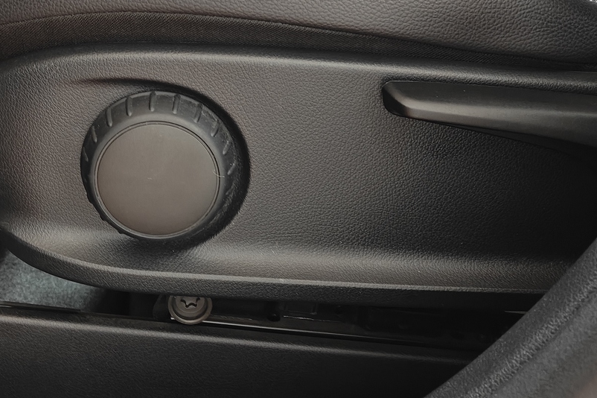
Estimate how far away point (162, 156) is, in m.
0.40
